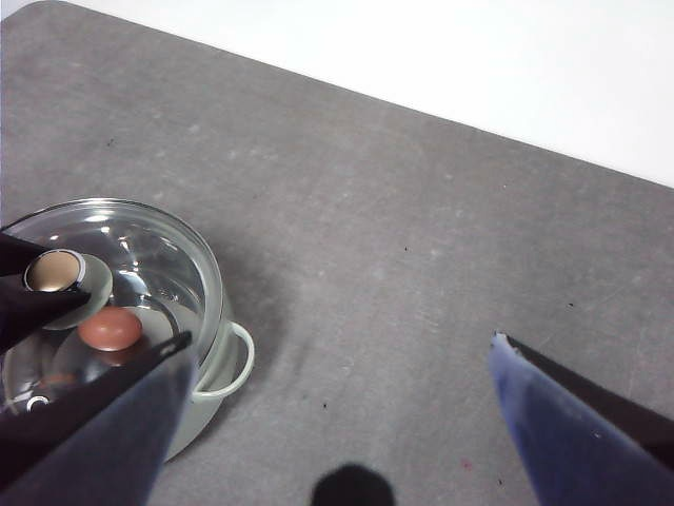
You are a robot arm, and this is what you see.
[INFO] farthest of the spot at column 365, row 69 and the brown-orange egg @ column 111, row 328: spot at column 365, row 69
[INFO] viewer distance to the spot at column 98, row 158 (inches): 26.6
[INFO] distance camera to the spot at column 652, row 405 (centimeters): 54.9
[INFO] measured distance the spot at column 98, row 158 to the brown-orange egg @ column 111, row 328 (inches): 13.1
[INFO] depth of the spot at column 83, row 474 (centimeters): 8.0
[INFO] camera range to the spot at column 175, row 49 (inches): 32.9
